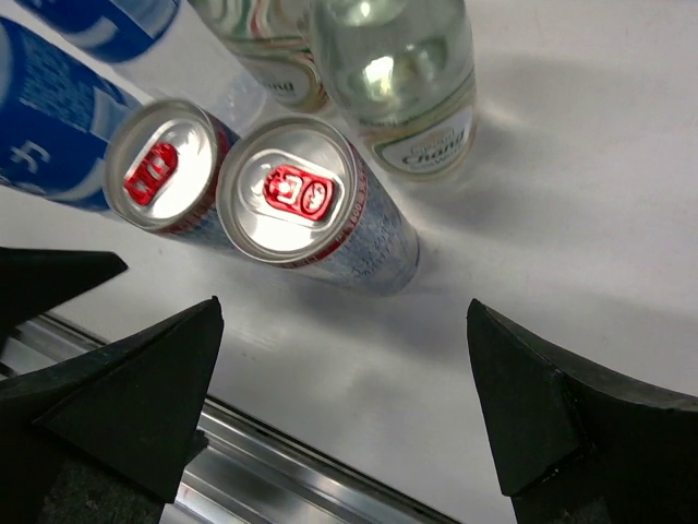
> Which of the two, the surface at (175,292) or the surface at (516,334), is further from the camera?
The surface at (175,292).
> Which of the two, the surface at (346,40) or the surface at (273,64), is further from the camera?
The surface at (273,64).
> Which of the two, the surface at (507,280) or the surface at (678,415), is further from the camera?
The surface at (507,280).
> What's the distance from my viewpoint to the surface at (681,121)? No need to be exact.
9 in.
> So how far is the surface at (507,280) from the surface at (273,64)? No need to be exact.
7 in.
